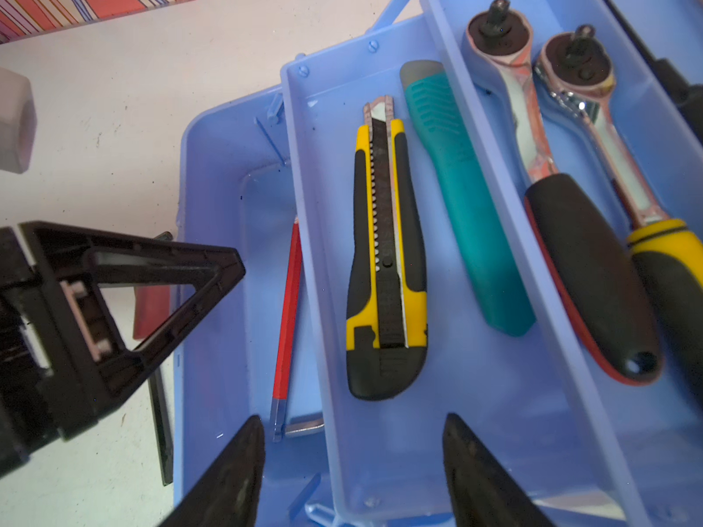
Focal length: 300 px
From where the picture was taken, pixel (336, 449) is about 11.9 centimeters away.
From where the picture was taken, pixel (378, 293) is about 14.1 centimeters away.
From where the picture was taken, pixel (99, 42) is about 42.5 centimeters away.
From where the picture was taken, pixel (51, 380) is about 9.2 centimeters away.
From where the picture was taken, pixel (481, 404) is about 13.1 centimeters away.
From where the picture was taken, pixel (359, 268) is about 14.8 centimeters away.
